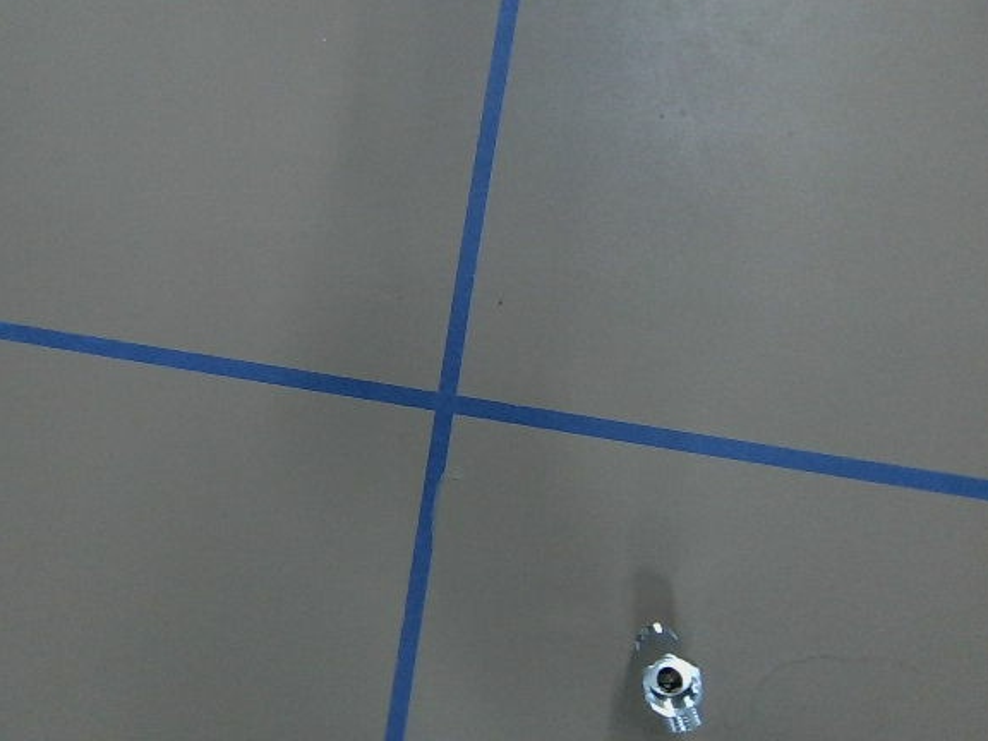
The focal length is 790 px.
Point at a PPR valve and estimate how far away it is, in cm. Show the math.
Position in the image: (671, 676)
Edges: (641, 683), (701, 672)
Size in pixels = √((701 - 641)² + (683 - 672)²) = 61 px
Actual size ≈ 2.6 cm
Distance = focal length × actual size / size in pixels = 790 × 2.6 / 61 = 33.7 cm
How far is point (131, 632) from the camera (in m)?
0.432
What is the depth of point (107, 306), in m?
0.448
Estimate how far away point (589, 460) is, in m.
0.408
